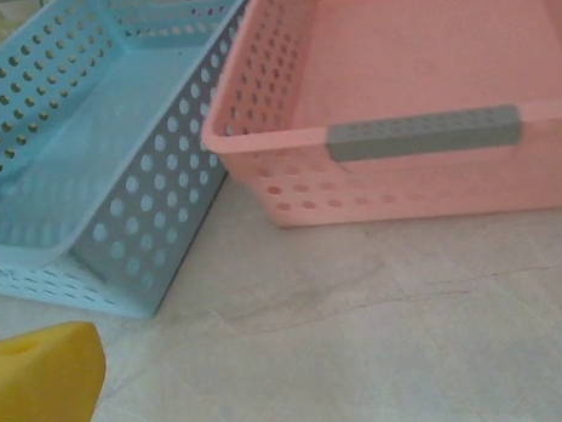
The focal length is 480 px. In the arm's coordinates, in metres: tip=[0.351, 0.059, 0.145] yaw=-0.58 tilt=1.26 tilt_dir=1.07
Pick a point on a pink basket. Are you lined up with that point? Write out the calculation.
Pink basket: pixel (431, 133)
Where the gripper would land if lowered straight down: below the image
Offset right in the image: about 0.030 m
Offset up in the image: about 0.104 m
Image right, in the arm's axes = (cos(yaw), sin(yaw)) = (cos(-0.58), sin(-0.58)) = (0.836, -0.548)
Image up, in the arm's axes = (-sin(yaw), cos(yaw)) = (0.548, 0.836)
Move = offset right * image right + offset up * image up = 0.030 * (0.836, -0.548) + 0.104 * (0.548, 0.836) = (0.082, 0.071) m
Goal = tip + move = (0.351, 0.059) + (0.082, 0.071) = (0.433, 0.130) m
Length of the move = sqrt(0.082^2 + 0.071^2) = 0.108 m
Lined up (within 0.02 m)? 0.108 >= 0.02, so no
